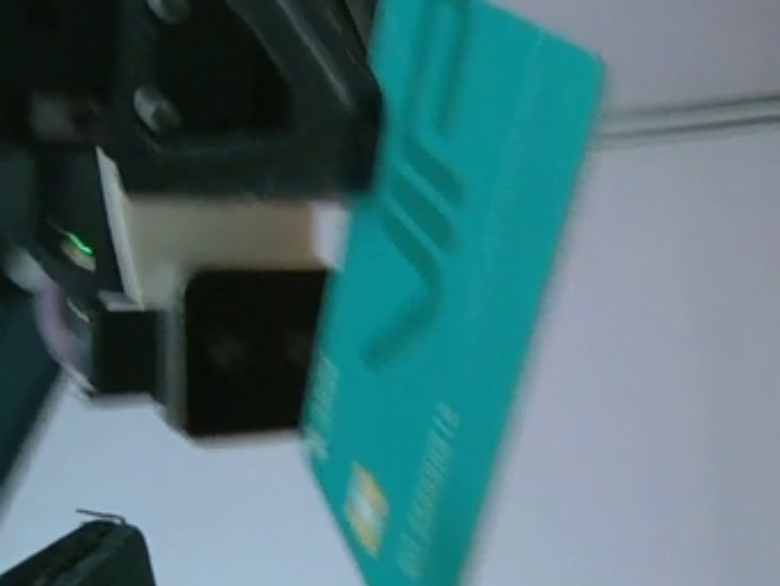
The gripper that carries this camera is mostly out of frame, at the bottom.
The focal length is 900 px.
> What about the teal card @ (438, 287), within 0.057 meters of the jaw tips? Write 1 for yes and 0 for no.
1
